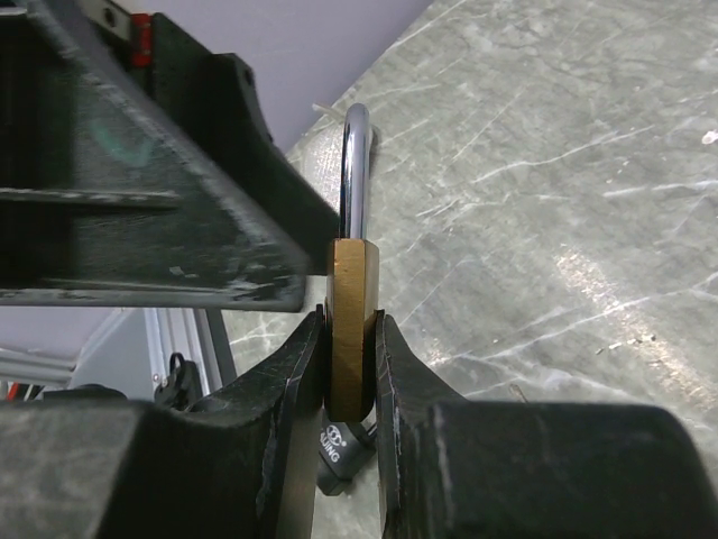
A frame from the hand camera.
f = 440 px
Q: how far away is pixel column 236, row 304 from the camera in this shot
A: 10.1 centimetres.
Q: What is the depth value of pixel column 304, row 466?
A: 8.4 centimetres.
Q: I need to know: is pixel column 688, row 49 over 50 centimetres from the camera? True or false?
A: False.
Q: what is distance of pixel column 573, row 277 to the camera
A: 29.7 centimetres.
